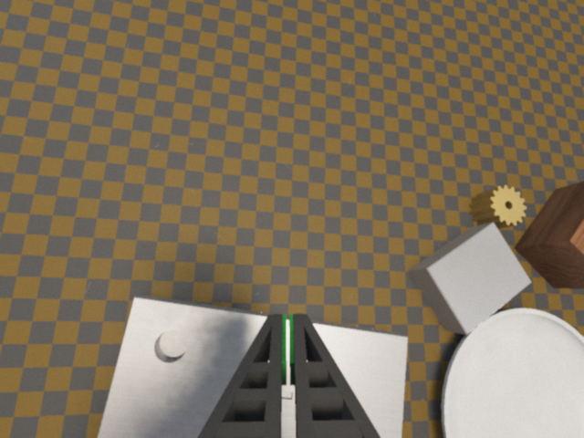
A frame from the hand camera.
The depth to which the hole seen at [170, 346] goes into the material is 15 mm.
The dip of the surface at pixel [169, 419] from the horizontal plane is 0 deg.
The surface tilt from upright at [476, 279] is 90 deg.
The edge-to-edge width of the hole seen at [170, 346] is 17 mm.
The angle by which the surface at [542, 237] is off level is 90 deg.
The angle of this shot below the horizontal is 74 deg.
